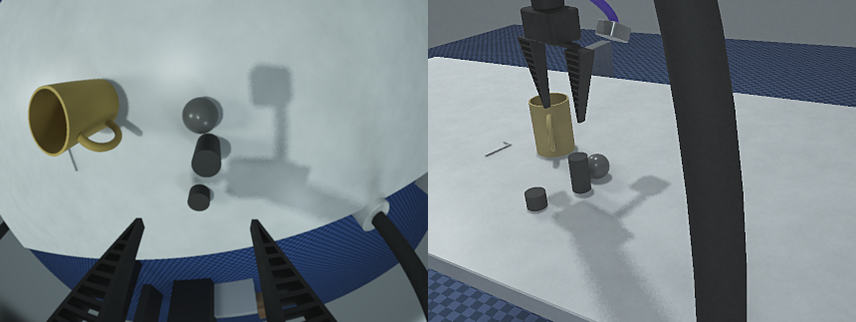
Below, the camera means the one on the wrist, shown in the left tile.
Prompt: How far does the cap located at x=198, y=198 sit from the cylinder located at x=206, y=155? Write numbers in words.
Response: Nine centimetres

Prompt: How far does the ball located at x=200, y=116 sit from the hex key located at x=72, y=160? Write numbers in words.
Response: Twenty-five centimetres

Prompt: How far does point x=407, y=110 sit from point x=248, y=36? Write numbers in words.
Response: Thirty-five centimetres

